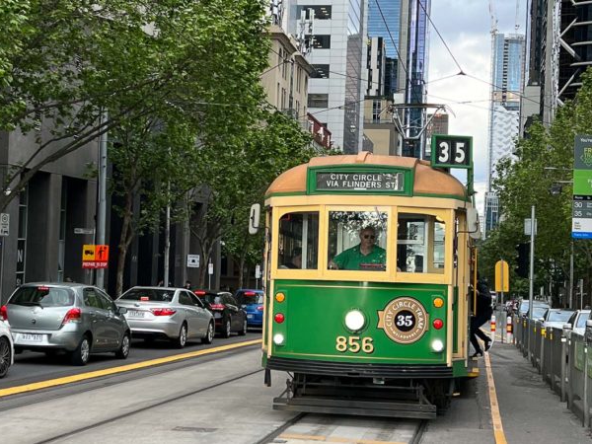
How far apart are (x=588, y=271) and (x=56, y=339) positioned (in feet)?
163

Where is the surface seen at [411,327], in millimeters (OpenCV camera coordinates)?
(1357, 1230, 11536)

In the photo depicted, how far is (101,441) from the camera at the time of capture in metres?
9.76

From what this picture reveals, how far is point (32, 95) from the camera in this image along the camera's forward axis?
24.5 metres

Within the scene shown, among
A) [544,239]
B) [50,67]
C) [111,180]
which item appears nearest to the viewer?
[50,67]

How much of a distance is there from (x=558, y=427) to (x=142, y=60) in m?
14.1

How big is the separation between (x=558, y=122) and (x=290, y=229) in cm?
3418

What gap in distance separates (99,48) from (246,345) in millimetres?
9449

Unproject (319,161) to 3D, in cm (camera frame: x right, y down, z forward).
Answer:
(29, -76, 1225)

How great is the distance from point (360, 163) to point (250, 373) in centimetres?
784

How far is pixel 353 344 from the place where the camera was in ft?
37.9

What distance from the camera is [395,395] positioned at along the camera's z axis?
12.3m

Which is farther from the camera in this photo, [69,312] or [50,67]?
[50,67]

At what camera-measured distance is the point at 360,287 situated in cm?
1158

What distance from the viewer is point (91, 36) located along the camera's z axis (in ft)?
76.0

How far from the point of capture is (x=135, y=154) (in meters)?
32.6

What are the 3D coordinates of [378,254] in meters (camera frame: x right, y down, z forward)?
(0.98, 0.38, 11.69)

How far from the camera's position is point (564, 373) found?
1570 cm

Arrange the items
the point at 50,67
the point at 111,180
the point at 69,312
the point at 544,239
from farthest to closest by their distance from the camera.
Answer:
the point at 544,239, the point at 111,180, the point at 50,67, the point at 69,312

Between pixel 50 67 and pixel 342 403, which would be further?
pixel 50 67

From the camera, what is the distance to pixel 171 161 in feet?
108

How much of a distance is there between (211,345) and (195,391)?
40.7 ft

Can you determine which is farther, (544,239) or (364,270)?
(544,239)
